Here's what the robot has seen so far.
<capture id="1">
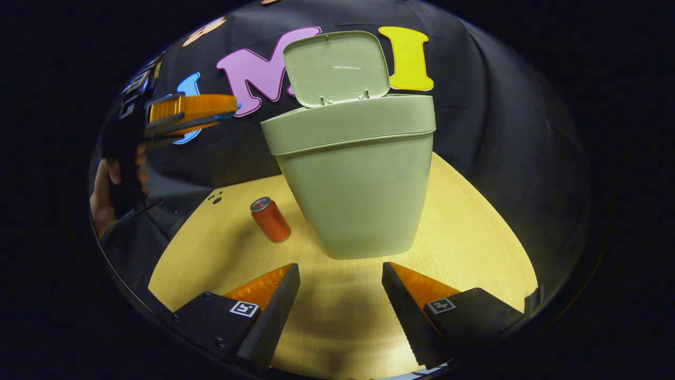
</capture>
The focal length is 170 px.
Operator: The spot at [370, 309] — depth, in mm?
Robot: ~214mm
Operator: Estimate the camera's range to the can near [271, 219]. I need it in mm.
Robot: ~363mm
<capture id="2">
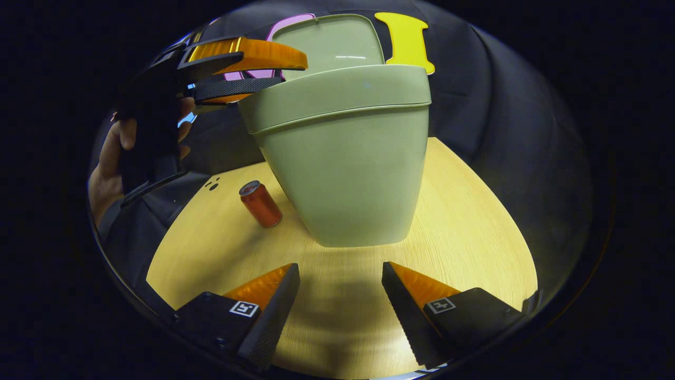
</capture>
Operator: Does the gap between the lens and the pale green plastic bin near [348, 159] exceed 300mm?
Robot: no
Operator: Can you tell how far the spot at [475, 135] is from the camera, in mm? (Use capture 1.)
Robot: ~496mm
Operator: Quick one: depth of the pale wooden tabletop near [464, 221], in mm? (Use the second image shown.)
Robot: ~266mm
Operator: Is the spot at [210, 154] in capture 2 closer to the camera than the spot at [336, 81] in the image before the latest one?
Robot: no
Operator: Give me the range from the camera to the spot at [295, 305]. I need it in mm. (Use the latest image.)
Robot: ~221mm
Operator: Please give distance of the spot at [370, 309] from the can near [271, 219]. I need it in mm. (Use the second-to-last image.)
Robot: ~293mm
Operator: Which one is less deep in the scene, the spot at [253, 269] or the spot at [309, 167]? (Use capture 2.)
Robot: the spot at [309, 167]
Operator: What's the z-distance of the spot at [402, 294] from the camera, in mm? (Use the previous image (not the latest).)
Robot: ~87mm
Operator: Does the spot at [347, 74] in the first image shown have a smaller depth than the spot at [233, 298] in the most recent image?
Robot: no
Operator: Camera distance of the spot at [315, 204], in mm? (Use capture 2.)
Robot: ~220mm
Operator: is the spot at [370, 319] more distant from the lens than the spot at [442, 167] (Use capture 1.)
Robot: no
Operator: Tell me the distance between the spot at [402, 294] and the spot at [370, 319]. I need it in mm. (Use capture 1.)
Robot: ~185mm
